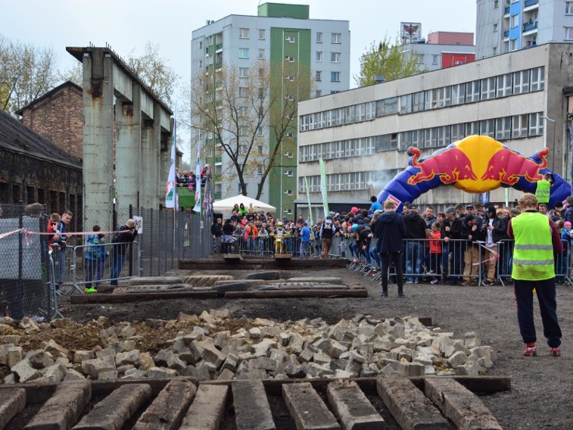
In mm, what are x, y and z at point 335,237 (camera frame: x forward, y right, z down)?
(31824, 1762, 800)

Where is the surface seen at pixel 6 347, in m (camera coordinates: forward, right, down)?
(8.98, -2.84, 1.34)

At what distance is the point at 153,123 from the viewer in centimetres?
3818

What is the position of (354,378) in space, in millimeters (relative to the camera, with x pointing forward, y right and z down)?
(8098, 621, 1493)

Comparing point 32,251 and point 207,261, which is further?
point 207,261

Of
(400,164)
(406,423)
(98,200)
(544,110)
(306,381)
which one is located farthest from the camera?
(400,164)

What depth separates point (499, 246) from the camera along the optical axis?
21.1 metres

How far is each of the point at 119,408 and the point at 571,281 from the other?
1658 cm

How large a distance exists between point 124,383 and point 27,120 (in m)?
51.7

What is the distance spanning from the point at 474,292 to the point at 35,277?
31.5ft

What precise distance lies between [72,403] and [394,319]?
622 centimetres

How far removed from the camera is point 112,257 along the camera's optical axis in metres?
20.3

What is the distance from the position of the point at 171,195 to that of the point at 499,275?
1004 centimetres

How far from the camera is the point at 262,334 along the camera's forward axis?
10.0 m

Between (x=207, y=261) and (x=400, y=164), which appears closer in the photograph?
(x=207, y=261)

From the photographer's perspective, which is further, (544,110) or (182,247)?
(544,110)

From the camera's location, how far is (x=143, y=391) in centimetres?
745

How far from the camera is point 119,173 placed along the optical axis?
3246 cm

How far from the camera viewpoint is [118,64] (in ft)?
92.6

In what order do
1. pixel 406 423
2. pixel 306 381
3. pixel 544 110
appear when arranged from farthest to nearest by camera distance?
pixel 544 110 > pixel 306 381 > pixel 406 423

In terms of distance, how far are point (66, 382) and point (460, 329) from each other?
640 cm

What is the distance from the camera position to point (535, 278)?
9995 mm

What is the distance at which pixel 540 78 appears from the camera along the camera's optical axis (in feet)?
201
